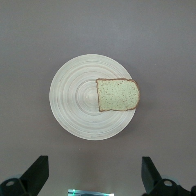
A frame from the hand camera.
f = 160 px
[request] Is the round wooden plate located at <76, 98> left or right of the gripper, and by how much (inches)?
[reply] left: 3.7in
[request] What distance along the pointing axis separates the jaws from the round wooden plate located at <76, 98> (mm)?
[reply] approximately 406mm
